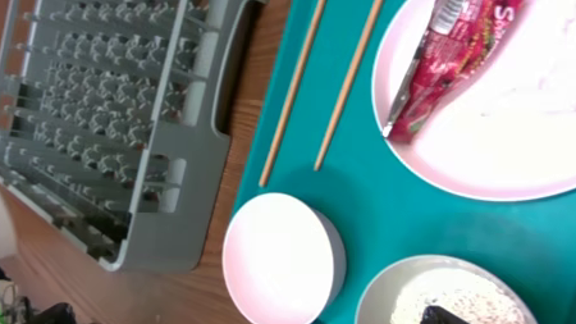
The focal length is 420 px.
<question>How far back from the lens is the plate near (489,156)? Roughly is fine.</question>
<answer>297 millimeters</answer>
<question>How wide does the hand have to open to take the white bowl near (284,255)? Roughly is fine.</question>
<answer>116 millimeters</answer>
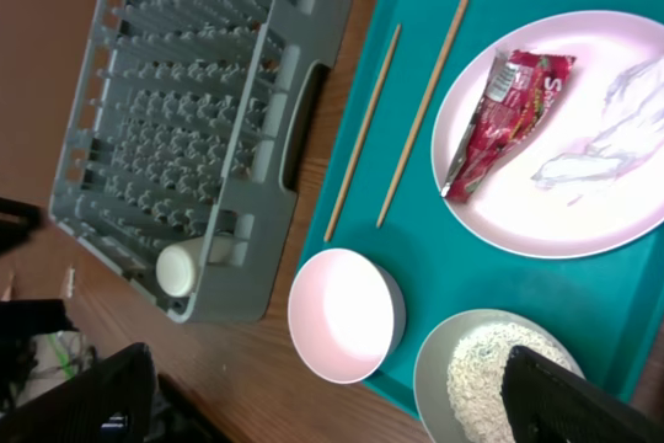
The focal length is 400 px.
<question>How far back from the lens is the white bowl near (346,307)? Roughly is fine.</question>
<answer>388 millimeters</answer>
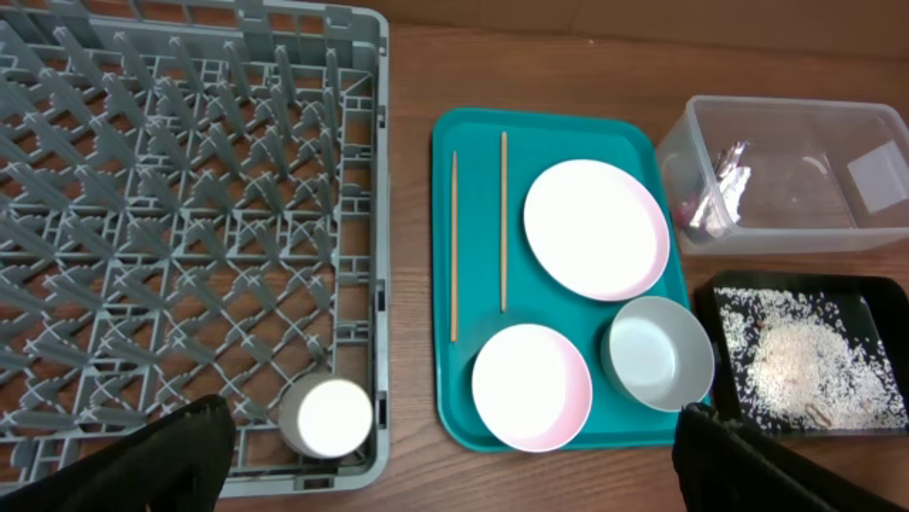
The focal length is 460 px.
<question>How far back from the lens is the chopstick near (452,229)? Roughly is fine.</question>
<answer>536 millimeters</answer>
